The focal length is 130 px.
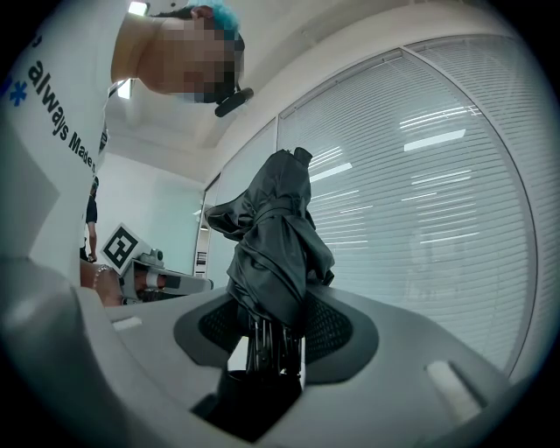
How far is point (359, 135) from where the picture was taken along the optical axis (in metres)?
0.542

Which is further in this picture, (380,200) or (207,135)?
(207,135)

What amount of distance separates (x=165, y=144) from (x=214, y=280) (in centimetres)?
332.1

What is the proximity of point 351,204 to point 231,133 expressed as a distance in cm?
263.4

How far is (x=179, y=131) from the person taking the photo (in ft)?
7.881

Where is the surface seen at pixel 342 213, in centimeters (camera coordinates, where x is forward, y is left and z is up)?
(55.7, -27.9, 3.8)

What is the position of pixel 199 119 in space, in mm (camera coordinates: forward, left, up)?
(2208, 1792, 2284)

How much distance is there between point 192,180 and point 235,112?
1769 millimetres

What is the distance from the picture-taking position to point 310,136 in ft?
2.560

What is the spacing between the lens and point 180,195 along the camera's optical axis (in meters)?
2.451

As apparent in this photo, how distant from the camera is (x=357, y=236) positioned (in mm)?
493

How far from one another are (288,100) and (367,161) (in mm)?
1184

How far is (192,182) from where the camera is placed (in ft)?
8.677

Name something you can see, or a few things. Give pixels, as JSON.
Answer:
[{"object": "umbrella", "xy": [275, 248]}]

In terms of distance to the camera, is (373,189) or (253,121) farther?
(253,121)

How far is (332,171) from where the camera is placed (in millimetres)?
625

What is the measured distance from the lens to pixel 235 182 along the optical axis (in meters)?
1.444

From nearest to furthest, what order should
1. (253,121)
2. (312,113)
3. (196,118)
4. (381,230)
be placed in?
(381,230) → (312,113) → (253,121) → (196,118)
